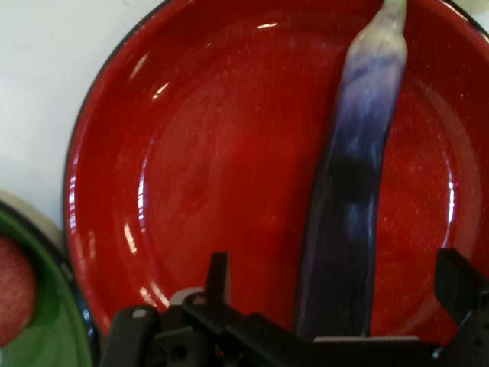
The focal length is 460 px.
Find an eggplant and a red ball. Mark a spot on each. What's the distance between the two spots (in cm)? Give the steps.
Eggplant: at (337, 267), depth ≈ 23.1 cm
Red ball: at (17, 277), depth ≈ 26.0 cm
Gap across the image ≈ 17.3 cm
Depth gap = 26.0 − 23.1 = 2.9 cm
Total distance = √(gap across the image² + depth gap²) = √(17.3² + 2.9²) = 17.5 cm
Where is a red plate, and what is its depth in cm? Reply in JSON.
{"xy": [206, 112], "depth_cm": 27.6}
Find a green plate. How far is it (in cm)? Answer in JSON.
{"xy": [58, 338], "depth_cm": 27.9}
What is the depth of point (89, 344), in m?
0.25
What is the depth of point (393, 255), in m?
0.26
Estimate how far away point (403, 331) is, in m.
0.26
